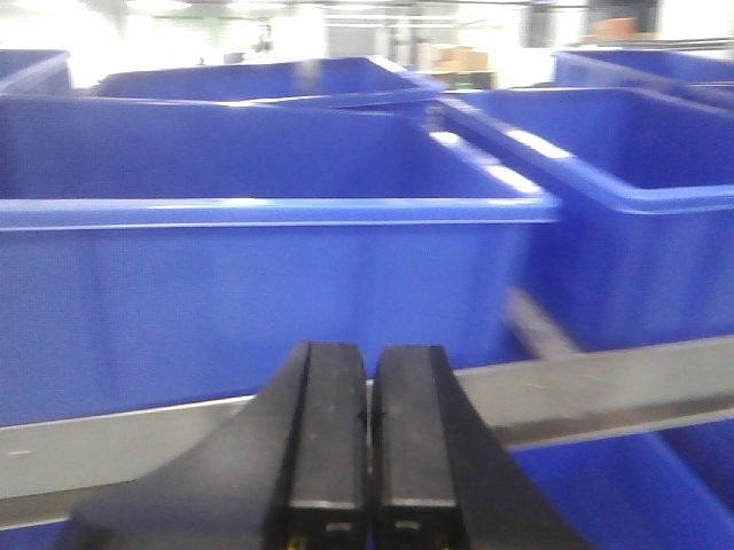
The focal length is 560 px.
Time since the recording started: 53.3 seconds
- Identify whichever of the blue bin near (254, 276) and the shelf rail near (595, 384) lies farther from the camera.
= shelf rail
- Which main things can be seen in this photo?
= Blue bins, metal rails, black gripper fingers, cardboard boxes
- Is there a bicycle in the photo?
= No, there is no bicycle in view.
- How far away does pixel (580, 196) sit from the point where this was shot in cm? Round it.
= 50
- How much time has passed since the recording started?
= 53.3 seconds
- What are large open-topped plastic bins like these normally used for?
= They are normally used for storing, sorting or carrying items.
